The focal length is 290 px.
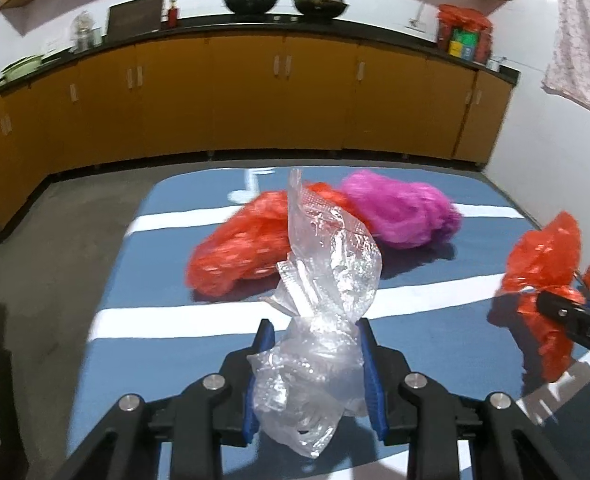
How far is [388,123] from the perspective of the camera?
4.938 feet

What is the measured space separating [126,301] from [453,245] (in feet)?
1.07

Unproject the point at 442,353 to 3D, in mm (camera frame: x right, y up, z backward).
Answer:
(108, -83, -181)

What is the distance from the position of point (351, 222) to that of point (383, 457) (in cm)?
13.6

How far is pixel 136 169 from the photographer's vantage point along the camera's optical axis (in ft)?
4.80

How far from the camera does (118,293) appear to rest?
20.8 centimetres

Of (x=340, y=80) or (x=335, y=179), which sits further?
(x=340, y=80)

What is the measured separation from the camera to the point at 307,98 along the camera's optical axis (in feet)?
4.49

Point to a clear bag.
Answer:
(322, 308)

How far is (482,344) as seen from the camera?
0.607 feet

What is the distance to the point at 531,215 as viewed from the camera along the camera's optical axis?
1.38m

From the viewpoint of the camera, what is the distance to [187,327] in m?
0.19

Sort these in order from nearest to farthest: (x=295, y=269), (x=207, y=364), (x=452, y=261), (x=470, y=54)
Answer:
(x=295, y=269)
(x=207, y=364)
(x=452, y=261)
(x=470, y=54)

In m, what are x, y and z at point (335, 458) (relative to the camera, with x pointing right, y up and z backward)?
(0.021, -0.121, -0.126)

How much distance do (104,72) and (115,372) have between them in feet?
5.16

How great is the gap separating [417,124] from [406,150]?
0.599 ft

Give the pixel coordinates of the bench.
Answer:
(167,327)

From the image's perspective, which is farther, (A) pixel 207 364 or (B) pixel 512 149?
(B) pixel 512 149

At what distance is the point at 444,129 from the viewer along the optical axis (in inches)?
60.85
